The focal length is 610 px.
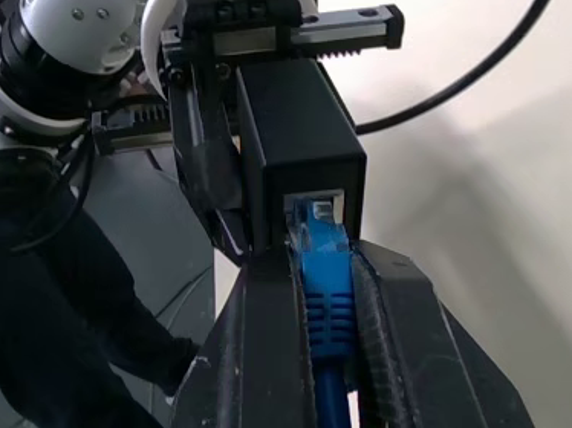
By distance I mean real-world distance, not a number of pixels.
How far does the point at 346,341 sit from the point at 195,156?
8.2 cm

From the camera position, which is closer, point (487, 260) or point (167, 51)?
point (167, 51)

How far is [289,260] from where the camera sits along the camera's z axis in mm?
86

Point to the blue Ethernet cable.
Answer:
(332, 344)

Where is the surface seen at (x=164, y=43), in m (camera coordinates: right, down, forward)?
(-0.035, -0.049, 0.171)

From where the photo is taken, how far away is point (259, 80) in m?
0.144

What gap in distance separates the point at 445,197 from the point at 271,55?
147 millimetres

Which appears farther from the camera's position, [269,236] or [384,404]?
[269,236]

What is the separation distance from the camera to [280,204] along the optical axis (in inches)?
4.86

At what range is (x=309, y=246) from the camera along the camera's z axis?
0.095 m

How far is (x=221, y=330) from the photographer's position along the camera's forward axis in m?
0.073

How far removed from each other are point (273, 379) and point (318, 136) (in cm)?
7.2

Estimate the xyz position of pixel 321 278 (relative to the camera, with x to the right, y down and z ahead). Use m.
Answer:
(0.005, 0.009, 0.087)

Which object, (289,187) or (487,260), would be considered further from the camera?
(487,260)

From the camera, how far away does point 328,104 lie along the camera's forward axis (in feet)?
0.449

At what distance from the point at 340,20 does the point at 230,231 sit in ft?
0.261

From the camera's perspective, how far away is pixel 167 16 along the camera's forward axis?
18.0cm

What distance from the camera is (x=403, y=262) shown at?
0.091 meters
